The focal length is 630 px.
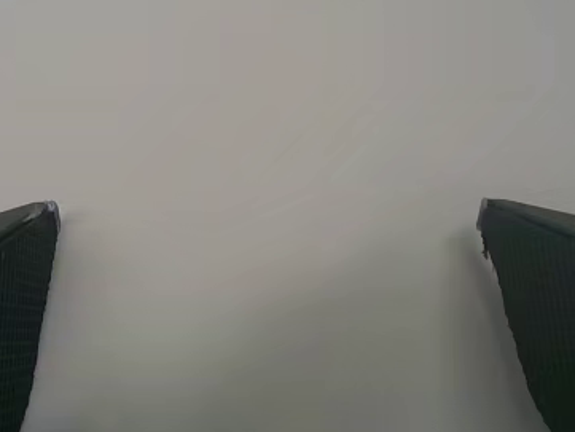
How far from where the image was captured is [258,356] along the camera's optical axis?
9.9 centimetres

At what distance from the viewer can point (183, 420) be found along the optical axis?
0.089 metres

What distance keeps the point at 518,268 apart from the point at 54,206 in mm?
74

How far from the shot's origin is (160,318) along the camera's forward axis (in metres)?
0.098

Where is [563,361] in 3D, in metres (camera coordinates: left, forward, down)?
(-0.034, 0.082, 0.018)

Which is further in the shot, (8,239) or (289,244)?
(289,244)

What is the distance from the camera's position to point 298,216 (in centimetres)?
11.5

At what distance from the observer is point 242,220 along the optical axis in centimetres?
11.3

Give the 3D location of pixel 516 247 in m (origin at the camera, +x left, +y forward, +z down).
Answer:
(-0.033, 0.094, 0.004)

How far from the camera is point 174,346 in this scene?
3.77 inches

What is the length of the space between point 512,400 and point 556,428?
0.054 ft

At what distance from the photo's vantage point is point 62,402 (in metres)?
0.088

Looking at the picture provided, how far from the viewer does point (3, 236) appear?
0.077 metres

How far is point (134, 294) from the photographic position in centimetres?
10.1

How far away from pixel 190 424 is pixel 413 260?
47mm

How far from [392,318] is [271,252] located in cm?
2.2

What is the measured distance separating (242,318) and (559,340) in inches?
1.79

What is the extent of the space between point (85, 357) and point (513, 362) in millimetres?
66

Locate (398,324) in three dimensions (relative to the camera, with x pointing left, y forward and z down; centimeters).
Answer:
(-1.7, 10.3, 1.7)

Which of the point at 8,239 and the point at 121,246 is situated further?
the point at 121,246
